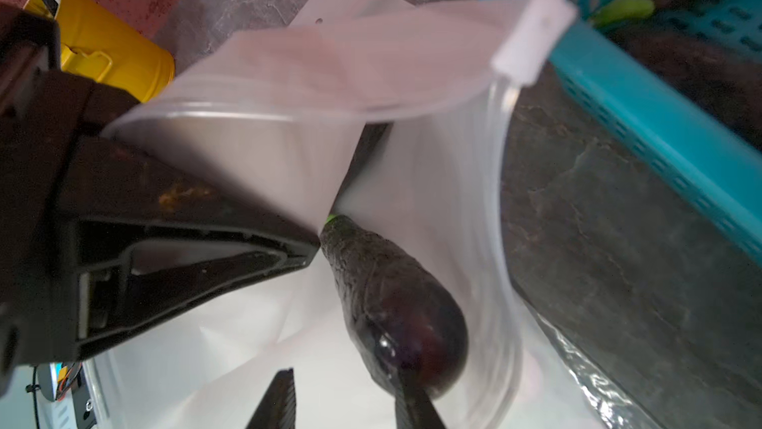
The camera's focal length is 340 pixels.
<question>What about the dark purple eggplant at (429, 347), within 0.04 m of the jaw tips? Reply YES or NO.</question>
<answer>YES.</answer>
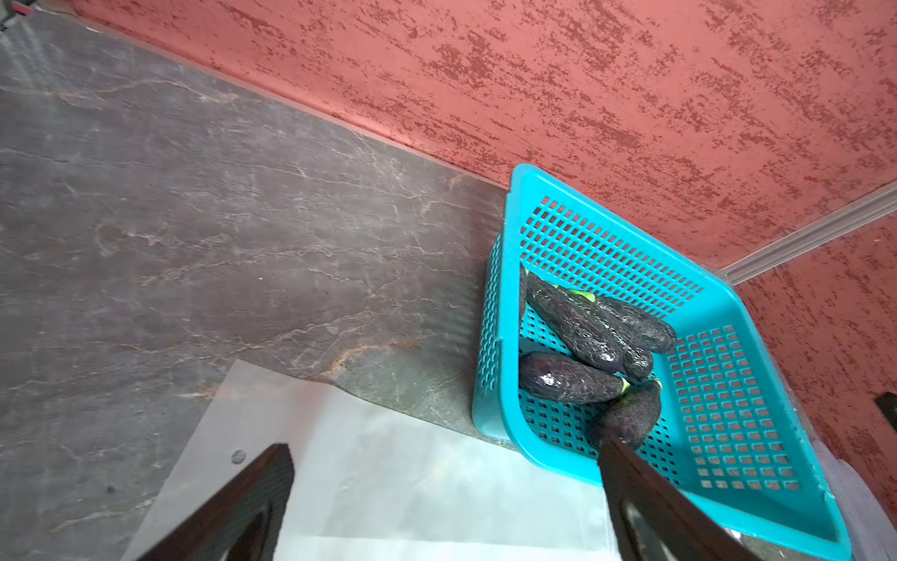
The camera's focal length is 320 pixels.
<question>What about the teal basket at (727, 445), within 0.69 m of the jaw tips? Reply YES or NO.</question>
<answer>YES.</answer>
